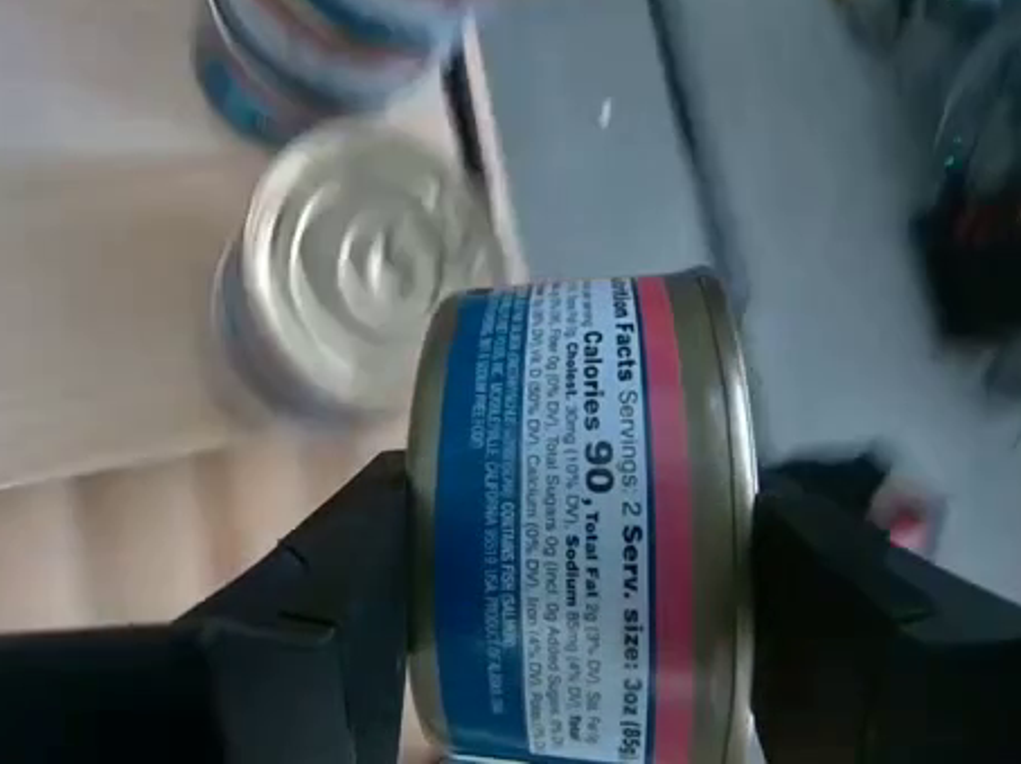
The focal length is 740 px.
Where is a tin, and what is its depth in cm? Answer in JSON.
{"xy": [587, 514], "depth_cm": 8.7}
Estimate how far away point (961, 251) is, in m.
2.387
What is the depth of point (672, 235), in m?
1.751
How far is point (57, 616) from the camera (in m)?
0.257
